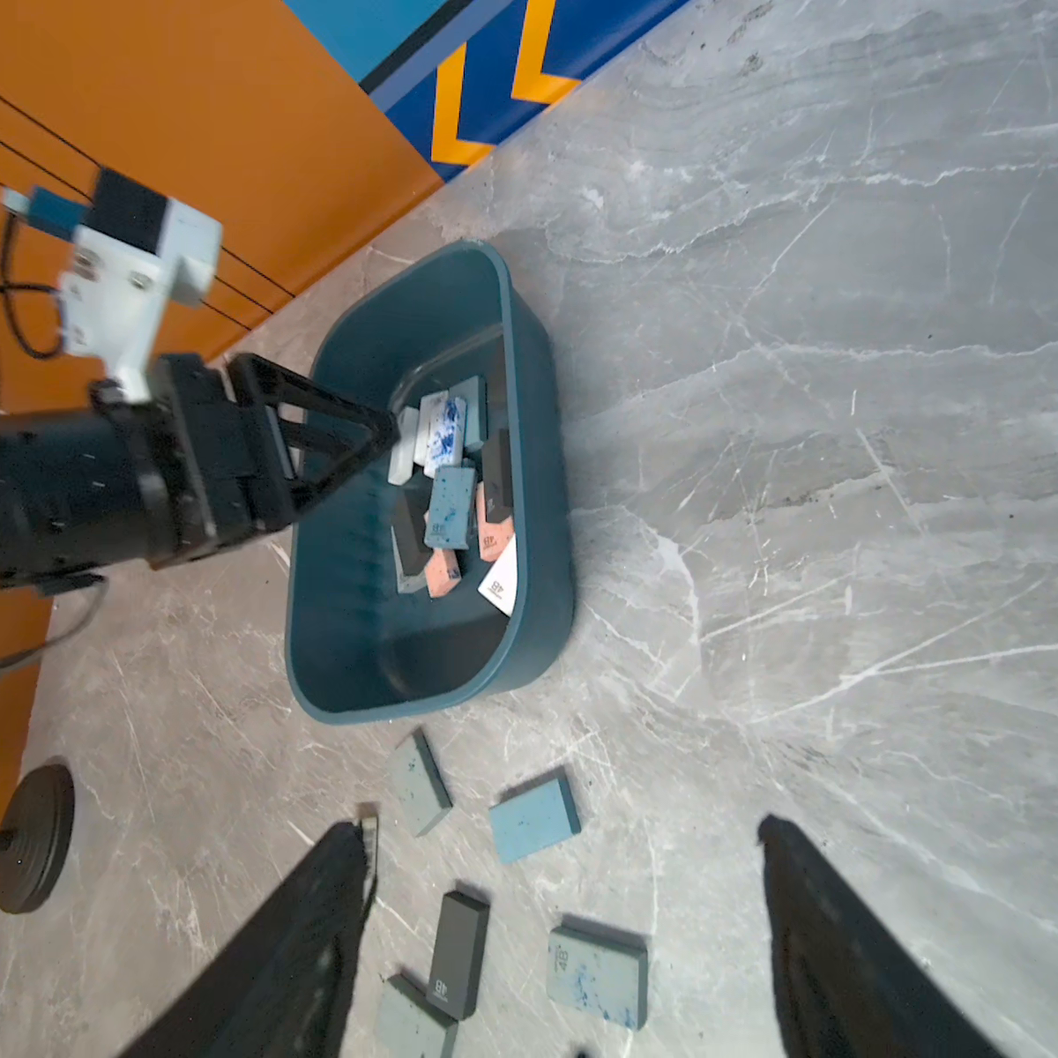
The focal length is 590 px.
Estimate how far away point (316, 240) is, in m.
0.554
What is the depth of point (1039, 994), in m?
0.191
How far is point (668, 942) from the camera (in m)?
0.251
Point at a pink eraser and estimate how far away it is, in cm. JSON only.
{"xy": [443, 563], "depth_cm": 34.6}
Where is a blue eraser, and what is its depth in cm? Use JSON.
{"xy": [537, 821], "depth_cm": 28.6}
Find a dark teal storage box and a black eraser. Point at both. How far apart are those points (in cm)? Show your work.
Dark teal storage box: at (390, 655), depth ≈ 36.9 cm
Black eraser: at (495, 457), depth ≈ 33.2 cm
Gap in the image plane ≈ 13.1 cm
Depth gap = 36.9 − 33.2 = 3.7 cm
Distance = √(gap in the image plane² + depth gap²) = √(13.1² + 3.7²) = 13.6 cm
